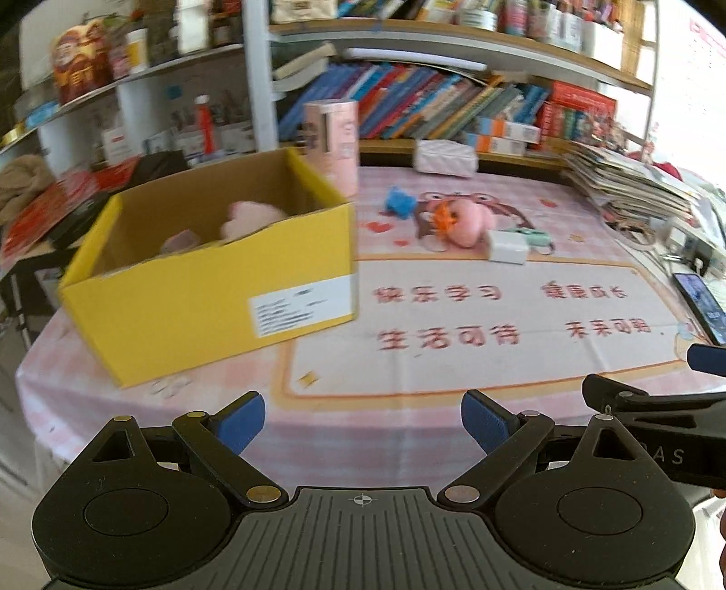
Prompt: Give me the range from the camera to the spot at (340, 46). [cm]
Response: Approximately 60.6 cm.

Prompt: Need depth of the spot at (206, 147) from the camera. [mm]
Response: Somewhere near 633 mm.

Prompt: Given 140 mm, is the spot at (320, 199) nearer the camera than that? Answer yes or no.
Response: no

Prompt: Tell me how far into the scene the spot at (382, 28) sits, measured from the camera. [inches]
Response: The depth is 19.2 in.

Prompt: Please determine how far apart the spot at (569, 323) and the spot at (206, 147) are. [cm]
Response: Estimated: 75.8 cm.

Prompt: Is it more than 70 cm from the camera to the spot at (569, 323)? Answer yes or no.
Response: no

